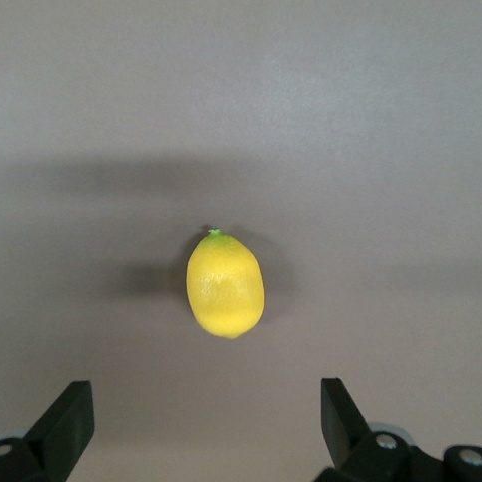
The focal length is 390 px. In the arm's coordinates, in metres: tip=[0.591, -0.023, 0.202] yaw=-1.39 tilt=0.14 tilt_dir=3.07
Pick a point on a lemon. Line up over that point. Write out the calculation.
Lemon: pixel (225, 288)
Going straight down, the gripper lands at: (224, 272)
Error right in the picture ≈ 0.001 m
Error up in the picture ≈ -0.011 m
Picture right, in the arm's axes = (cos(yaw), sin(yaw)) = (cos(-1.39), sin(-1.39)) = (0.180, -0.984)
Picture up, in the arm's axes = (-sin(yaw), cos(yaw)) = (0.984, 0.180)
Move = error right * picture right + error up * picture up = 0.001 * (0.180, -0.984) + (-0.011) * (0.984, 0.180) = (-0.011, -0.003) m
New position = tip + move = (0.591, -0.023) + (-0.011, -0.003) = (0.580, -0.026) m
Distance to move = sqrt((-0.011)^2 + (-0.003)^2) = 0.011 m
Lined up to begin with (within 0.02 m)? 0.011 < 0.02, so yes
